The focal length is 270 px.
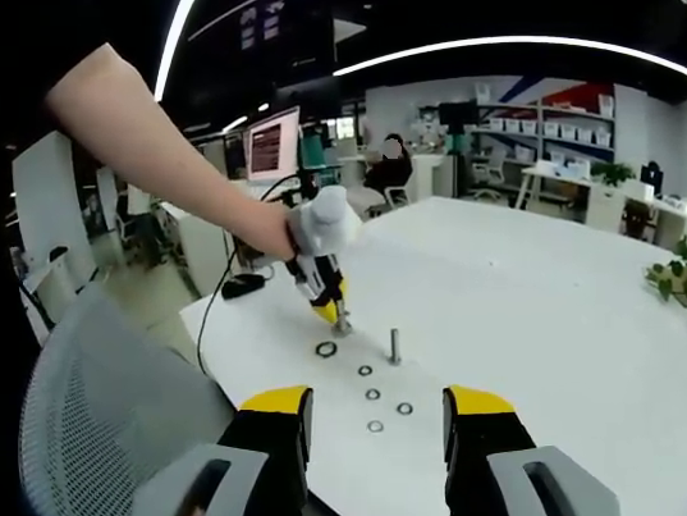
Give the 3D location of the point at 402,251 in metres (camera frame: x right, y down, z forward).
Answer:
(0.153, -0.017, 0.695)

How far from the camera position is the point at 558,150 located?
346.5 cm

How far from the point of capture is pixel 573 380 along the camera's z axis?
9.37 inches

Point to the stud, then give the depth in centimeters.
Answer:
(393, 343), 33.9 centimeters

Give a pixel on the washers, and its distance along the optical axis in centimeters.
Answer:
(374,395), 30.7 centimeters

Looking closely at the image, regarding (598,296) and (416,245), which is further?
(416,245)

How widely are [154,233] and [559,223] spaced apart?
4198mm

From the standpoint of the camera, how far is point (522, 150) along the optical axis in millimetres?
3986

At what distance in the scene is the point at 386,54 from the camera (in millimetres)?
3825

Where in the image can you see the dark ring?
(325, 347)

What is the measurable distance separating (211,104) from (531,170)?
540.0 cm

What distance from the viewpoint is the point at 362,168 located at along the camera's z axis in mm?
4053

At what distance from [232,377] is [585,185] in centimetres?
310.3

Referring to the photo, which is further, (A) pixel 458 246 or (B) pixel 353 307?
(A) pixel 458 246

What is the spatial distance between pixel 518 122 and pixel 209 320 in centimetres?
558.7

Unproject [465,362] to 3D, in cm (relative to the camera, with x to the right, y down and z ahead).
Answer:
(16.6, 14.5, 32.6)

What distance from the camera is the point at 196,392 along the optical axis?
11.45 inches

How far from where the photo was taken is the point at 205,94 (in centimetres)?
393.2

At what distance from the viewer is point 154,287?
2.43 meters

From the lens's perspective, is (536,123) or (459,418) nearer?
(459,418)
